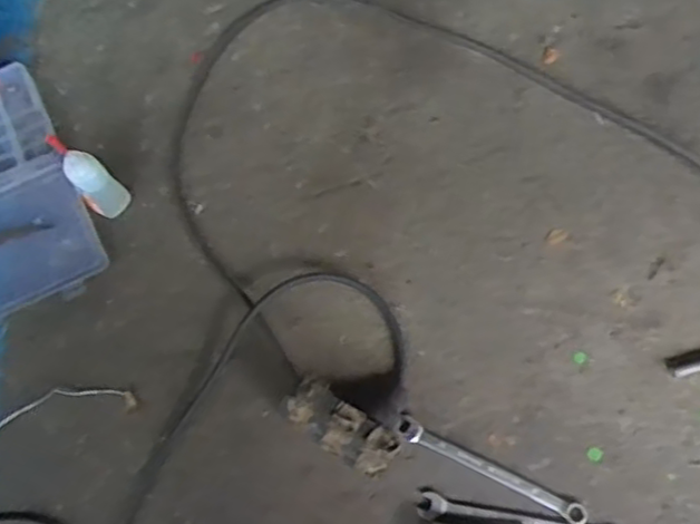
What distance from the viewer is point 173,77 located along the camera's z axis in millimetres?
687

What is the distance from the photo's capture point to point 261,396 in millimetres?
623

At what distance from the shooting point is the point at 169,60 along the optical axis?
0.700 meters

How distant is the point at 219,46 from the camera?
71.4cm

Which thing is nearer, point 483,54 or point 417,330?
point 417,330

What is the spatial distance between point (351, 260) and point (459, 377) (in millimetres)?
134

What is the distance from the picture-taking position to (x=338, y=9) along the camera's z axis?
0.715 metres

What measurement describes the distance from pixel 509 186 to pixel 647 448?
24.9cm

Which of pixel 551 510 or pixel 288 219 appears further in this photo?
pixel 288 219

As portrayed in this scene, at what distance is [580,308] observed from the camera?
63.2 cm

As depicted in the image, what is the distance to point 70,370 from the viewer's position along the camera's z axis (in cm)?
63.3

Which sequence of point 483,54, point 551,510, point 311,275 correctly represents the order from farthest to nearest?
point 483,54 > point 311,275 > point 551,510

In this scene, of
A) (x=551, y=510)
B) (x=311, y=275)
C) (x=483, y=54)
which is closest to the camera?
(x=551, y=510)

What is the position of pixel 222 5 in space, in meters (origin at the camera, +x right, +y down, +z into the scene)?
(-0.119, -0.239, 0.704)

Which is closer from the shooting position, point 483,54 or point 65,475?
point 65,475

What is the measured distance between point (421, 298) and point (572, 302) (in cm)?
12.6

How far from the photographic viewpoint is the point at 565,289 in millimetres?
636

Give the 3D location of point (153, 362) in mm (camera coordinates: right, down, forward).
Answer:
(-164, 84, 628)

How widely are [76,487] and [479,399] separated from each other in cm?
33.4

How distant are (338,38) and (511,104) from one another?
6.82 inches

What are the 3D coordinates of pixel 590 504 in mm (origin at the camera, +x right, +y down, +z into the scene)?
(186, 188, 583)

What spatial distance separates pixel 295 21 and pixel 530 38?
0.223 m

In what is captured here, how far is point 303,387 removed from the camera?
0.571 m
